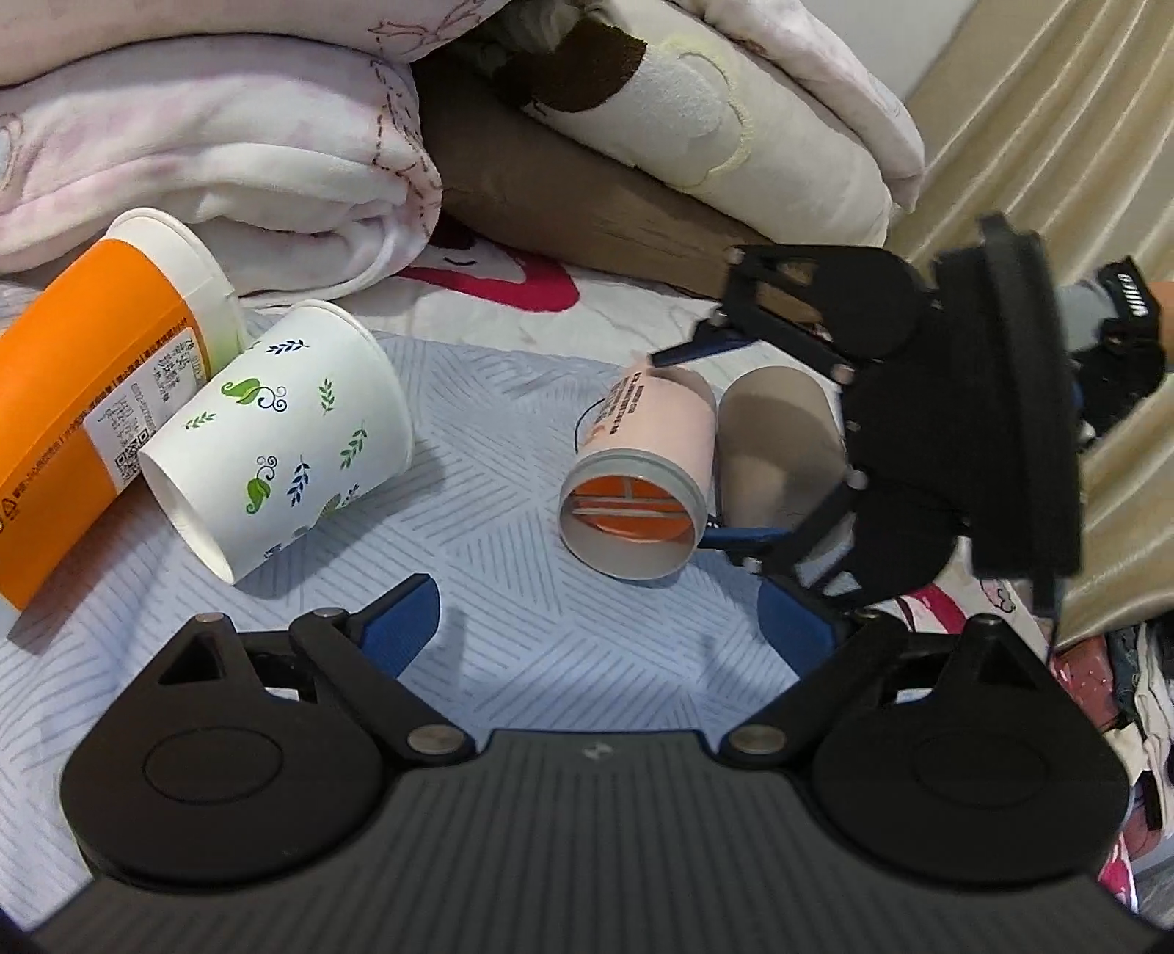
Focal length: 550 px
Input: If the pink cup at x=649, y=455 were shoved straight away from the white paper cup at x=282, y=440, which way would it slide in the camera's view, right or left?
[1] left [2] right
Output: 2
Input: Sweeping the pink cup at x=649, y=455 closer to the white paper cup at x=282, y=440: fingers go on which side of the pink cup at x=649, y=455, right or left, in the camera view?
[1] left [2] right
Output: 2
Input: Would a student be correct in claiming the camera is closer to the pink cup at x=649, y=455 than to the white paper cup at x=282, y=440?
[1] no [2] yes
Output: 1
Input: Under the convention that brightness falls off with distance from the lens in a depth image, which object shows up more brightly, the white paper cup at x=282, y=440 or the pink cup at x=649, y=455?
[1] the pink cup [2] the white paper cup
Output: 2
